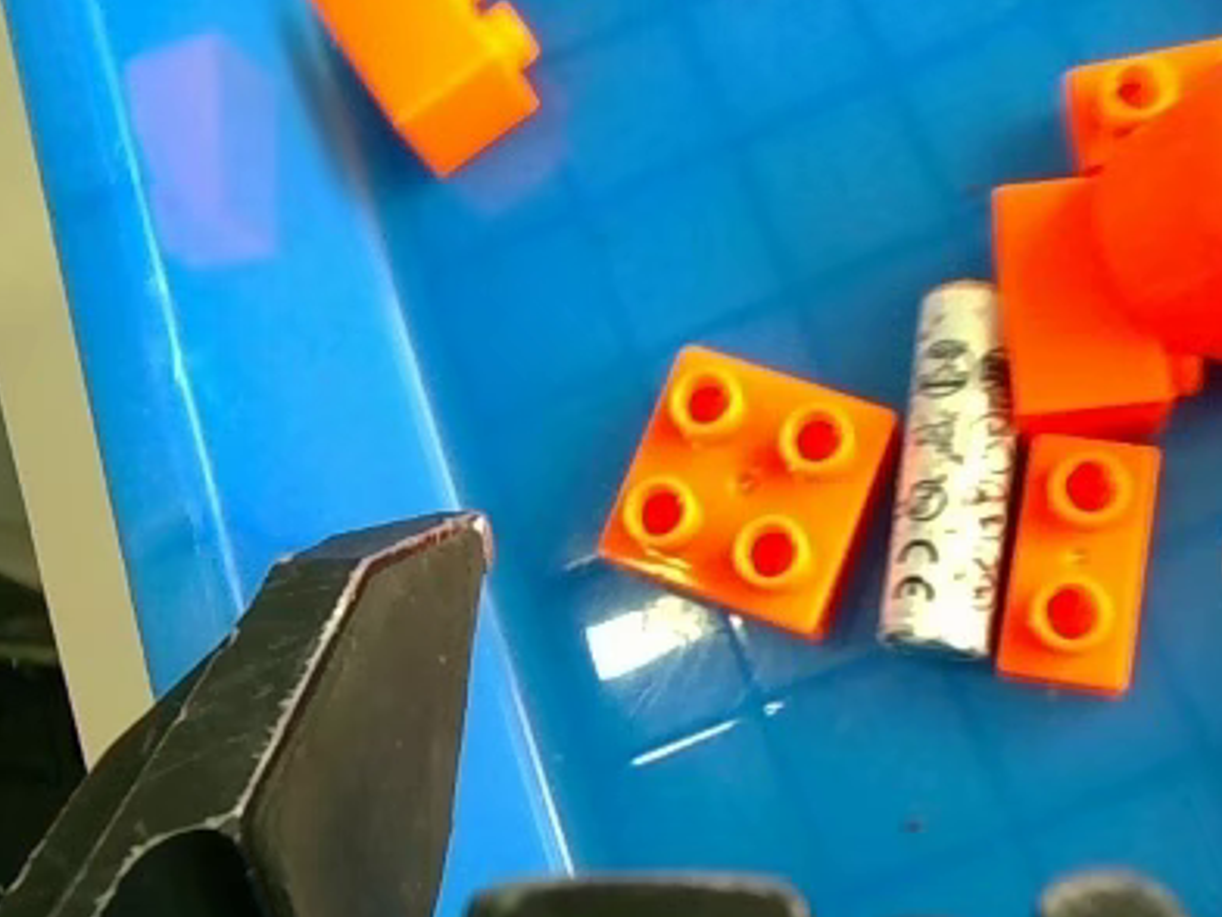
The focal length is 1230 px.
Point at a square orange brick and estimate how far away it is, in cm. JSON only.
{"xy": [746, 488], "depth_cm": 15.6}
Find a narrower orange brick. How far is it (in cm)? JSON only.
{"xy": [1080, 566], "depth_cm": 14.8}
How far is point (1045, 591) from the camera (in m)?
0.145
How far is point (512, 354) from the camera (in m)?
0.179
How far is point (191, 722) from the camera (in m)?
0.065
